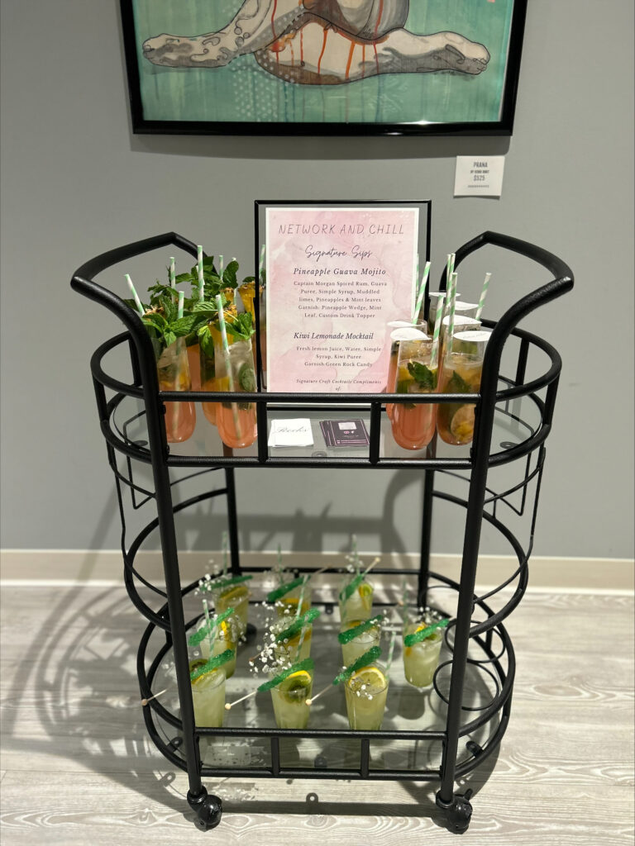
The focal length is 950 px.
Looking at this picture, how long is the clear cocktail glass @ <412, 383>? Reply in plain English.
The real-world length of the clear cocktail glass @ <412, 383> comes to approximately 0.15 metres.
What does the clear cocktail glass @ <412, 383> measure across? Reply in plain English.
In reality, the clear cocktail glass @ <412, 383> is 0.05 metres wide.
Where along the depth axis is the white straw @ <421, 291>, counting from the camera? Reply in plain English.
Relative to the camera, the white straw @ <421, 291> sits at a depth of 1.31 metres.
